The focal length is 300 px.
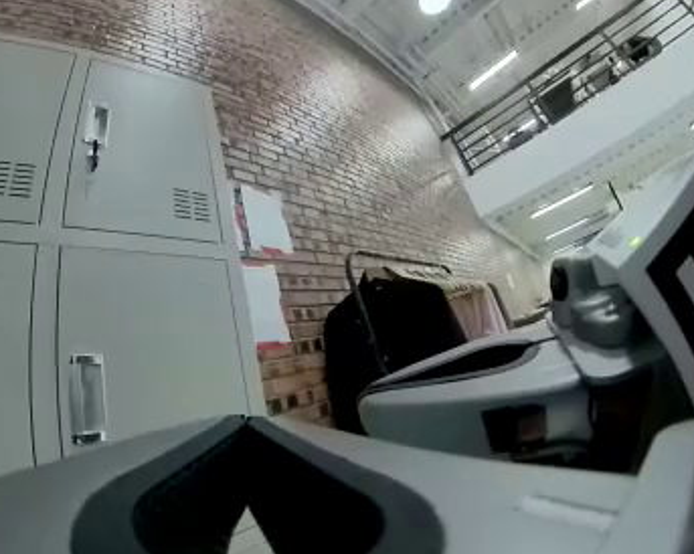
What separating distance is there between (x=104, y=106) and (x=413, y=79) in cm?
556.1

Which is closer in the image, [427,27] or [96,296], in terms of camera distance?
[96,296]

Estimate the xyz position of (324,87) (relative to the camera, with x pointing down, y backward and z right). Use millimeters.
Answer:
(-1457, -2173, -90)

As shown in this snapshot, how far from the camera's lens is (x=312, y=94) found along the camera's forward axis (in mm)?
1969

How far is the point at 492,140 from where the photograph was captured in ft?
15.22

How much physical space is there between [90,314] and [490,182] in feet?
15.02

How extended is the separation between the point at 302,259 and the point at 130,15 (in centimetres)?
159.0

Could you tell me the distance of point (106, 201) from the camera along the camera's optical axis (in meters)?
0.34

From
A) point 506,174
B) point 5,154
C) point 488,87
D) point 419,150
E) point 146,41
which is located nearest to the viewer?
point 5,154

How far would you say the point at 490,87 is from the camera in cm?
514.6

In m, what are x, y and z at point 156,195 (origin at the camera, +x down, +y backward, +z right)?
(-0.134, -0.409, -0.294)

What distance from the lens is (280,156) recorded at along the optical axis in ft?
4.56

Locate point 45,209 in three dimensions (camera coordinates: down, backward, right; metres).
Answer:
(-0.091, -0.263, -0.384)

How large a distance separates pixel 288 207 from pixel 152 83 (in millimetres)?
832

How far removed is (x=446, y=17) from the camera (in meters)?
4.12

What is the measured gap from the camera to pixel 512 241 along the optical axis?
203.72 inches

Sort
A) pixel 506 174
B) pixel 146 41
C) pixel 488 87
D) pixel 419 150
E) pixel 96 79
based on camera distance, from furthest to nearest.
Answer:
pixel 488 87 → pixel 506 174 → pixel 419 150 → pixel 146 41 → pixel 96 79

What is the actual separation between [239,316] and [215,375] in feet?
0.34

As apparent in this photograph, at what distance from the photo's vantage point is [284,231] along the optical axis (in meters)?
1.21

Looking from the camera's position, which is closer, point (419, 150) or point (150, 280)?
point (150, 280)

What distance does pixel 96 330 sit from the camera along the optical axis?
0.917 ft

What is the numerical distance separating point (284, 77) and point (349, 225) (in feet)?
3.72

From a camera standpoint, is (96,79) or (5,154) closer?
(5,154)
